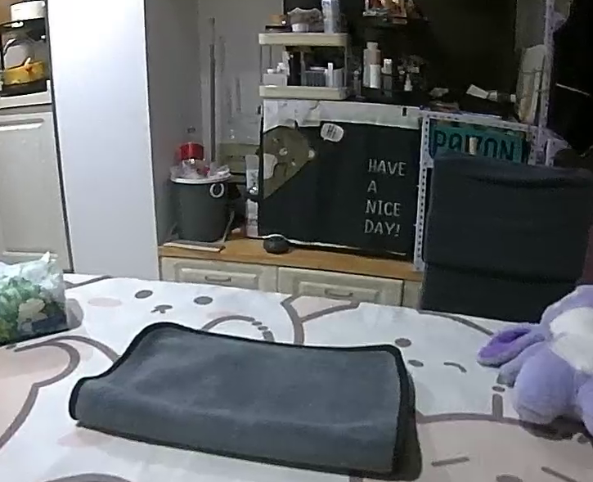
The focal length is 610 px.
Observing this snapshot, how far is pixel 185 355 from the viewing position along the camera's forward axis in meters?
0.632

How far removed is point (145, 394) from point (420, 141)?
1870mm

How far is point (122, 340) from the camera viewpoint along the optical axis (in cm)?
68.0

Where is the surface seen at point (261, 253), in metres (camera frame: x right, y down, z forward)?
(-0.142, 0.049, 2.470)

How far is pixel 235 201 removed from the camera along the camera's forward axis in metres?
2.593

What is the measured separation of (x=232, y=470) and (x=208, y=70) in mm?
2441

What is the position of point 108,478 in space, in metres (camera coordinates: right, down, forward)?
(-0.154, 0.191, 0.454)

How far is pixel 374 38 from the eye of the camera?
2263 millimetres

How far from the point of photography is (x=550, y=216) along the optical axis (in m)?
1.305

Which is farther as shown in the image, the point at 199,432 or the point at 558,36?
the point at 558,36

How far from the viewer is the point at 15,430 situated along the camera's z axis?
51.0 cm

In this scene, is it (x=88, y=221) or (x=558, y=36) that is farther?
(x=88, y=221)

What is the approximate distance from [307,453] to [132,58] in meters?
2.099

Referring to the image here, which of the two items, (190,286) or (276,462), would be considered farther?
(190,286)

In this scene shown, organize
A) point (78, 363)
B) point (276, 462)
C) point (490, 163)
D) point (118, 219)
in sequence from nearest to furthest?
point (276, 462) < point (78, 363) < point (490, 163) < point (118, 219)

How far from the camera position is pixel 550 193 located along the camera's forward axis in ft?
4.232

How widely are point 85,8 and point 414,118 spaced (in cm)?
133.6

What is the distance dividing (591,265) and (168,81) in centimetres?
175.2

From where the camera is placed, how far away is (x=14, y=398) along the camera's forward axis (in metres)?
0.562

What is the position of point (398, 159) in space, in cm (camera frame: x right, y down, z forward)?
(38.3, -31.6, 227.0)

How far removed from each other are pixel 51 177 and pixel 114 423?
2.266 m

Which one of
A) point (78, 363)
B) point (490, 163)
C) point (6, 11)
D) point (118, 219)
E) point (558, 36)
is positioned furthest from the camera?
point (6, 11)

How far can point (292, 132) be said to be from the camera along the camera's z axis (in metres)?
2.345
